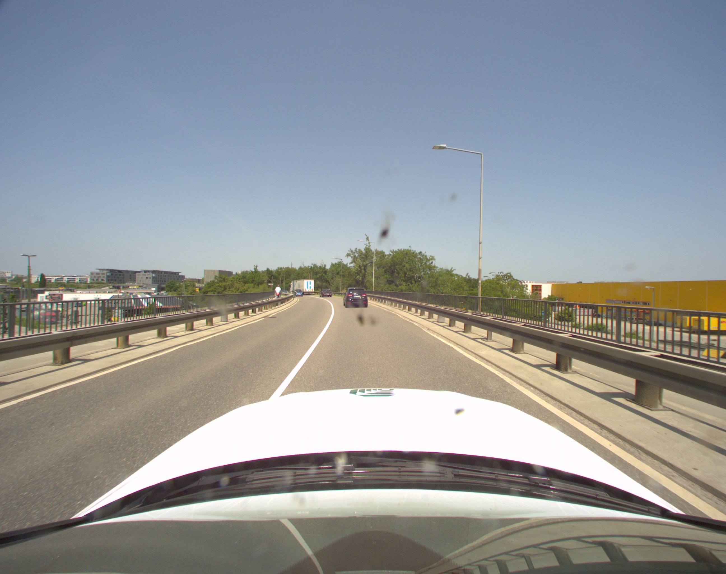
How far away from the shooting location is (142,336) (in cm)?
808

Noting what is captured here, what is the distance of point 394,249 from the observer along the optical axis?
5323cm

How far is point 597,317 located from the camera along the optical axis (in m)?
7.03

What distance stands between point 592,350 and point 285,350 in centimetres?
598

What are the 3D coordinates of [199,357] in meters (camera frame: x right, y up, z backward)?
(-3.86, -1.62, -6.21)

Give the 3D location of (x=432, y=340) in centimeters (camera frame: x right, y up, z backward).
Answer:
(184, -153, -772)

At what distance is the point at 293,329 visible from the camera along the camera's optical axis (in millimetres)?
10342

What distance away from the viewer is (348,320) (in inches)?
514

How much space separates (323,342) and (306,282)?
60997mm

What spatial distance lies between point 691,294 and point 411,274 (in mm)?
91400

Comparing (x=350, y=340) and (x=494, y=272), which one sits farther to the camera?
(x=494, y=272)

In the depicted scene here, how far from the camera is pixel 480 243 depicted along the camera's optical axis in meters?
14.1

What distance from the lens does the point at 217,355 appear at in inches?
248

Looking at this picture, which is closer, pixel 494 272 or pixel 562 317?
pixel 562 317

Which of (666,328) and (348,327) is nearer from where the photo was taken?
(666,328)

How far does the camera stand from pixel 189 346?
287 inches

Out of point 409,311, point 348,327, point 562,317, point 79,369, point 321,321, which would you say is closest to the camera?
point 79,369

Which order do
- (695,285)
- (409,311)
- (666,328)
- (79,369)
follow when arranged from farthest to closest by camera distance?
(695,285) → (409,311) → (666,328) → (79,369)

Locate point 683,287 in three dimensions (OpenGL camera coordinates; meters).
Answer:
(91.58, -0.71, -78.89)

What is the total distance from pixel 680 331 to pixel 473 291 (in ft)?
136

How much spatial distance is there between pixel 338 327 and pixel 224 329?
13.8 ft

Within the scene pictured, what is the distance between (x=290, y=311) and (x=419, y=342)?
1355 centimetres

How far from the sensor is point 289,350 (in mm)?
6748
